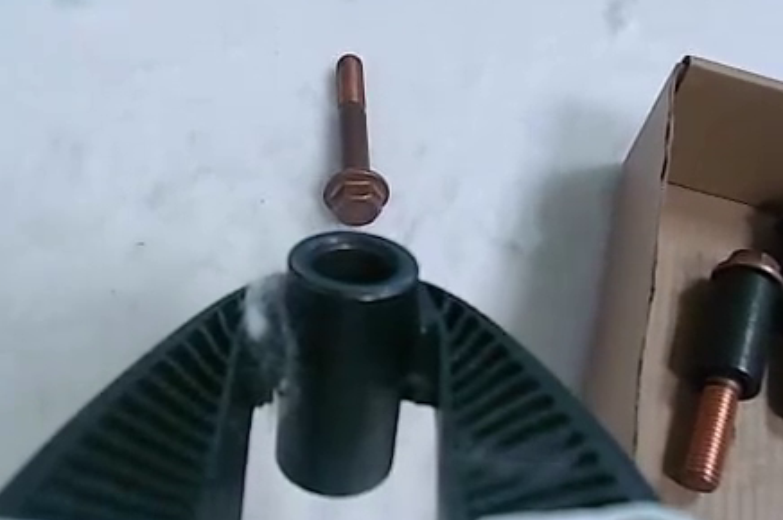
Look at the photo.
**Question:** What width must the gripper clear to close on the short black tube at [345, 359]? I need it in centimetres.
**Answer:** 1.8

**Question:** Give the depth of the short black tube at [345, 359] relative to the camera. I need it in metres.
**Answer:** 0.116

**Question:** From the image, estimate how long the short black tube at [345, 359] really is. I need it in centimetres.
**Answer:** 4.1

